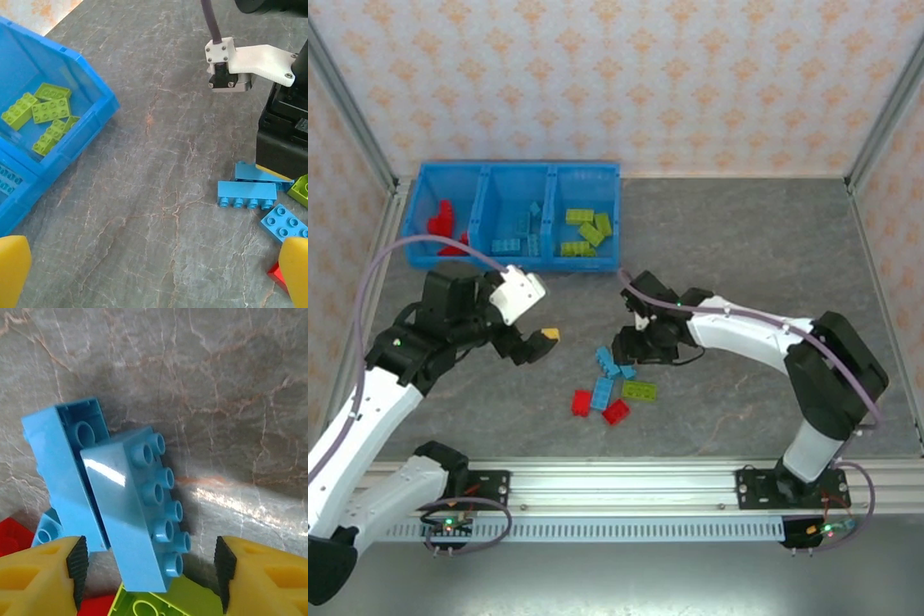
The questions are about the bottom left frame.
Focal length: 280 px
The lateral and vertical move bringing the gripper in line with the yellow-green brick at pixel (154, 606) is 2 mm to the right and 50 mm down.
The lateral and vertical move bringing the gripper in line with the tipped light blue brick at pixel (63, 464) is 35 mm to the left and 17 mm up.
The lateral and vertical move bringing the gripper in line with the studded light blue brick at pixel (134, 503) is 6 mm to the left and 7 mm up.
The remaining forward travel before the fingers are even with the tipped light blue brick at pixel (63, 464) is 28 mm.
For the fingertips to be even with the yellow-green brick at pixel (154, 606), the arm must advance 12 mm.
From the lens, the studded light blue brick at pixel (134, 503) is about 104 mm away.
